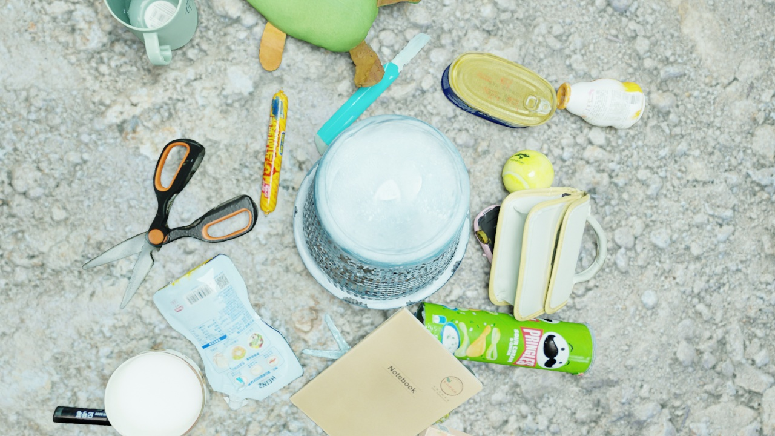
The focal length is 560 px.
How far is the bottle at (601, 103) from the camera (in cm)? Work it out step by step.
Edge pixels: (556, 95), (645, 107)
Real size across the view ~ 11.8 cm
Apparent size = sqrt((645 - 556)**2 + (107 - 95)**2) = 90 px
Distance from the camera = focal length * real size / apparent size = 560 * 11.8 / 90 = 73.4 cm
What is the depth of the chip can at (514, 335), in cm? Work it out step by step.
Edge pixels: (415, 316), (594, 340)
Real size across the view ~ 23.8 cm
Apparent size = sqrt((594 - 415)**2 + (340 - 316)**2) = 181 px
Distance from the camera = focal length * real size / apparent size = 560 * 23.8 / 181 = 73.6 cm
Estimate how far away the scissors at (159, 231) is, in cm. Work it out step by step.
Edge pixels: (82, 268), (204, 150)
Real size across the view ~ 21.2 cm
Apparent size = sqrt((204 - 82)**2 + (268 - 150)**2) = 170 px
Distance from the camera = focal length * real size / apparent size = 560 * 21.2 / 170 = 69.8 cm
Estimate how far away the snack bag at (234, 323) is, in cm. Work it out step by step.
Edge pixels: (185, 273), (269, 395)
Real size across the view ~ 18.7 cm
Apparent size = sqrt((269 - 185)**2 + (395 - 273)**2) = 148 px
Distance from the camera = focal length * real size / apparent size = 560 * 18.7 / 148 = 70.8 cm
